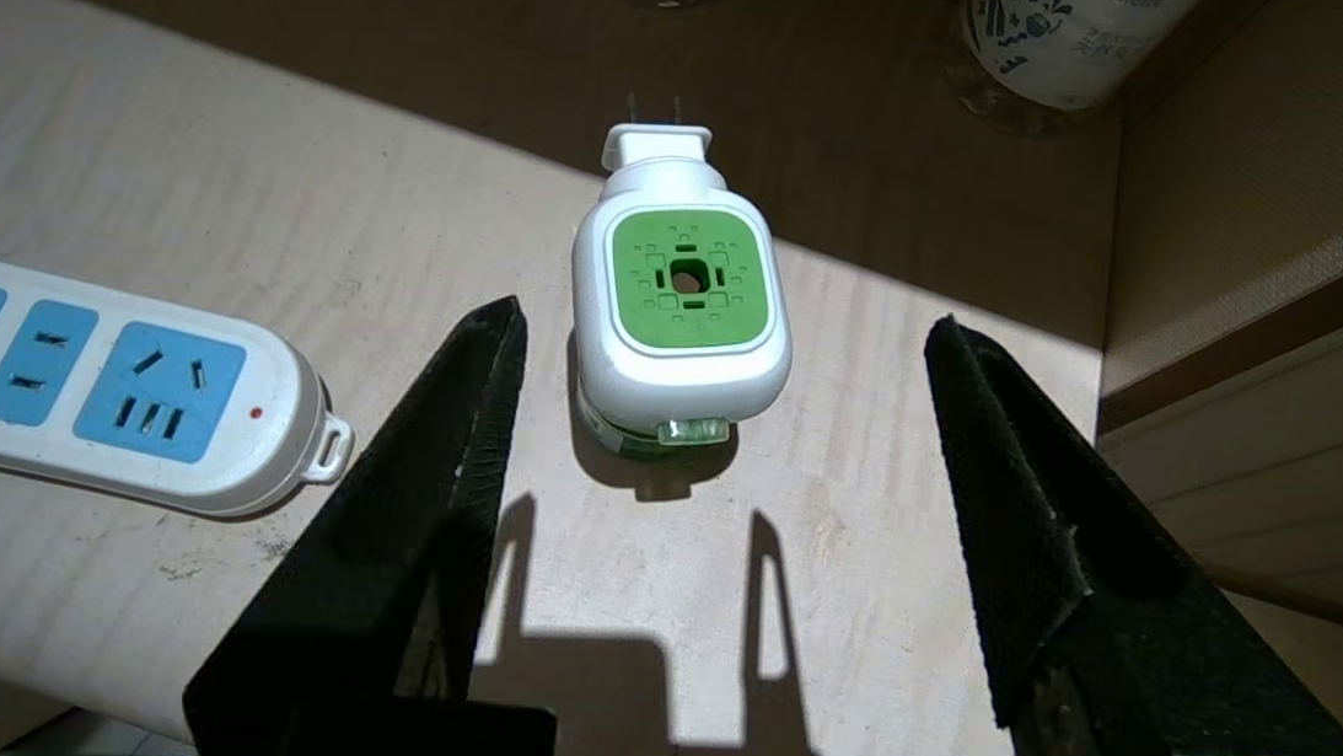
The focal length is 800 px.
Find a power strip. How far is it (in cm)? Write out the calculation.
Position in the image: (71, 381)
Opposite edges: (76, 483), (121, 291)
Size in the image = √((121 - 76)² + (483 - 291)²) = 197 px
Physical size ≈ 5.3 cm
Depth = focal length × physical size / size in the image = 800 × 5.3 / 197 = 21.5 cm
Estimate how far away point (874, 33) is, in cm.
33.5
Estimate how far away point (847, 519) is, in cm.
25.5
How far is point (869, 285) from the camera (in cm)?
28.8
